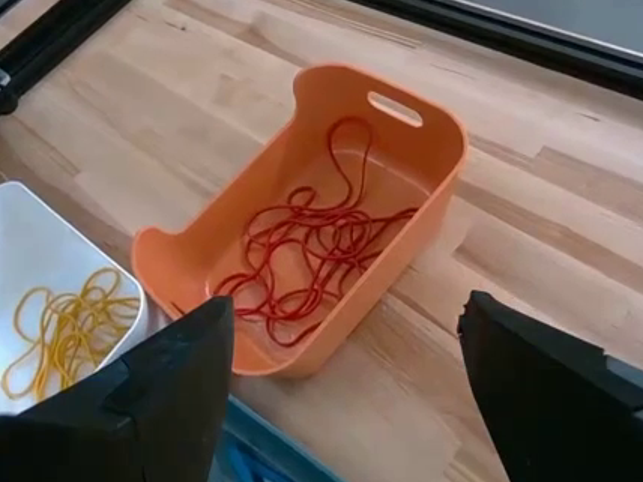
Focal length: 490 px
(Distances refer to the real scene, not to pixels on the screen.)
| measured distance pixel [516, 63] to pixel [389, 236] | 19 cm |
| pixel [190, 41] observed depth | 53 cm |
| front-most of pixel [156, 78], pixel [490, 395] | pixel [490, 395] |
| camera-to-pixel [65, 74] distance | 56 cm |
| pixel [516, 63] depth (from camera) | 42 cm |
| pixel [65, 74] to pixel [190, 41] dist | 16 cm |
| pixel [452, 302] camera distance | 33 cm |
